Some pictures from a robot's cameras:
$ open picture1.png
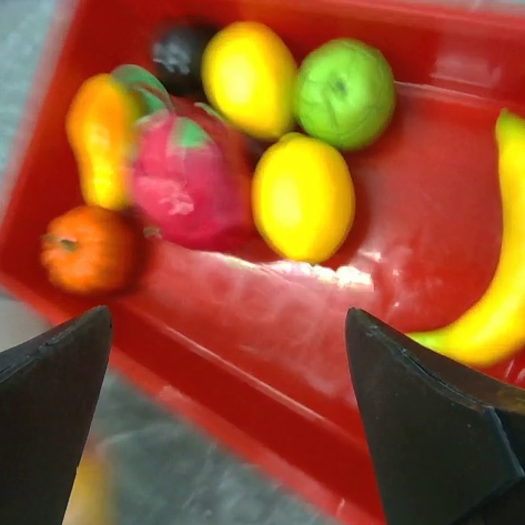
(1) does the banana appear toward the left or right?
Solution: right
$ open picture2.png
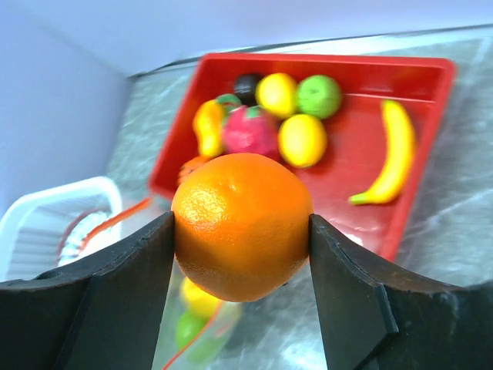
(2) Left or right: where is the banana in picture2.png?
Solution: right
